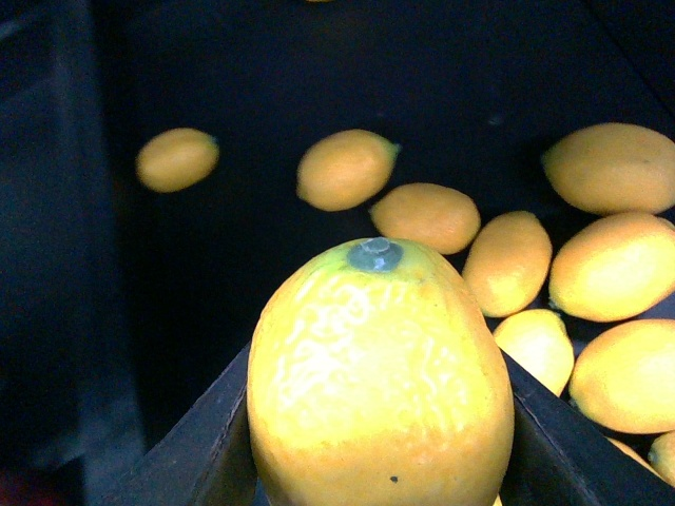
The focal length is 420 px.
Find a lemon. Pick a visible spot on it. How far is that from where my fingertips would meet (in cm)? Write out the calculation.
Where the fingertips would meet: pixel (370, 352), depth ≈ 10.0 cm
Lemon: pixel (379, 370), depth ≈ 6.6 cm
Ahead = object depth - fingertip depth = 6.6 - 10.0 = -3.4 cm
Right of the fingertips ≈ -0.1 cm
Down from the fingertips ≈ -0.5 cm
Distance = √(ahead² + right² + down²) = √((-3.4)² + (-0.1)² + (-0.5)²) = 3.4 cm
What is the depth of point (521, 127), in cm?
35.1
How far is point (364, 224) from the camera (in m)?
0.355
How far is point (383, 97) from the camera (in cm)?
39.9
